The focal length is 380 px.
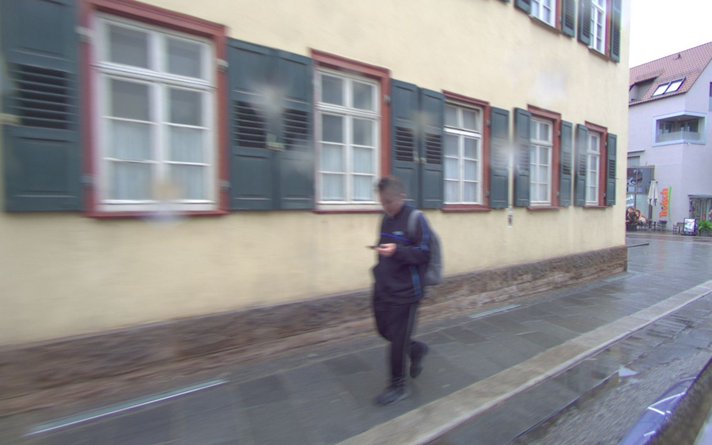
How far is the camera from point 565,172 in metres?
7.09

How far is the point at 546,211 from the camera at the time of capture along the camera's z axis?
6782mm

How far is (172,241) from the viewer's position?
10.5 feet

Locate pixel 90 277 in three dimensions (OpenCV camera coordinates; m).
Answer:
(-1.97, 0.39, 2.83)

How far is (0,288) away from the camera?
2.54 meters

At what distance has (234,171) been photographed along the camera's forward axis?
343cm

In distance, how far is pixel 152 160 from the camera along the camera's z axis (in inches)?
125

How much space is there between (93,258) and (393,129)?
3.26 m

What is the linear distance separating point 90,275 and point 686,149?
4137 cm

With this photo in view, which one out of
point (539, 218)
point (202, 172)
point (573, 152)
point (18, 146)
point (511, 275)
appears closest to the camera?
point (18, 146)

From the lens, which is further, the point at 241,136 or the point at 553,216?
the point at 553,216

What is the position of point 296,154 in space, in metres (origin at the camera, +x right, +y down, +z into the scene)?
(-0.59, -0.64, 3.76)

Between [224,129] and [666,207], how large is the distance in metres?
40.6

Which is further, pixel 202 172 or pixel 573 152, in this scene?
pixel 573 152

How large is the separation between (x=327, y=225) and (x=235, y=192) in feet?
3.50

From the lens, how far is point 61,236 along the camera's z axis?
9.00ft

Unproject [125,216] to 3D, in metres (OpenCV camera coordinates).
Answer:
(-1.79, -0.05, 2.96)

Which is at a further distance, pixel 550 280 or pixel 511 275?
pixel 550 280

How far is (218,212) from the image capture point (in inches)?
133

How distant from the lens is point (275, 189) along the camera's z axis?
3.67 m

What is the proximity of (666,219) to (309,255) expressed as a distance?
125ft

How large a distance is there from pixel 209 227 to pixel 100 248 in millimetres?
815

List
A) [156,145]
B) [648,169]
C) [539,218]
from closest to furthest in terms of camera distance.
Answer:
[156,145] → [539,218] → [648,169]
